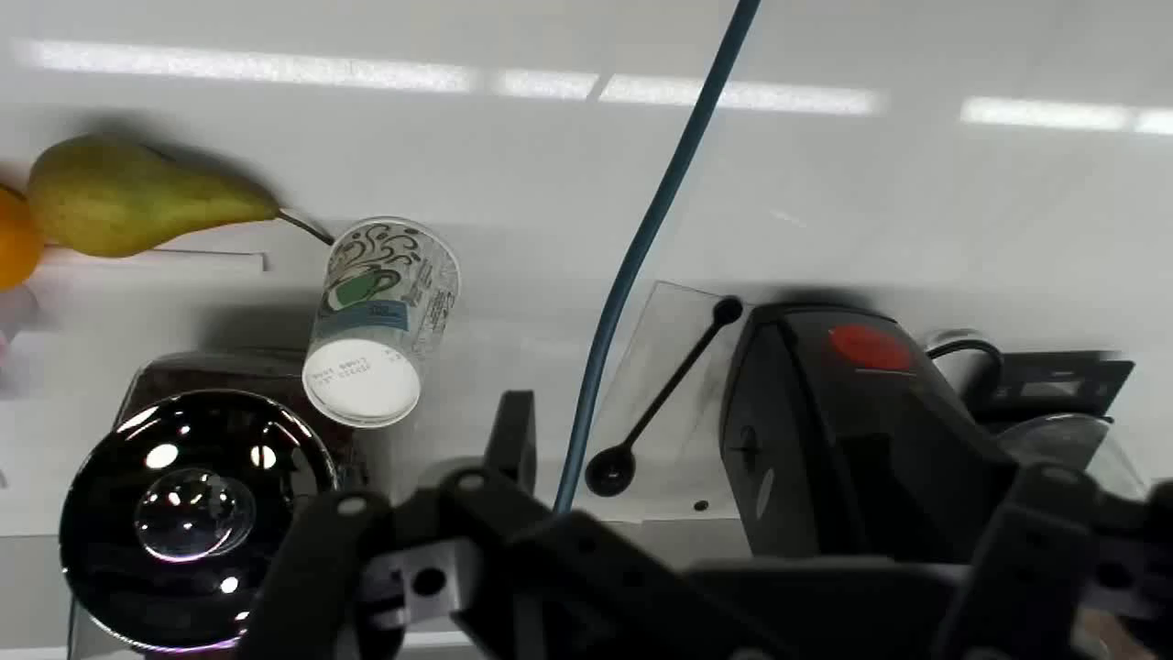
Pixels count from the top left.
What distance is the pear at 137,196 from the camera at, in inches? About 13.9 in from the camera.
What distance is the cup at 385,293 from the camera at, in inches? About 14.5 in from the camera.
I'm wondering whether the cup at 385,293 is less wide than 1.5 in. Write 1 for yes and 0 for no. 0
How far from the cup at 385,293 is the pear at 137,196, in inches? Estimated: 5.3 in.
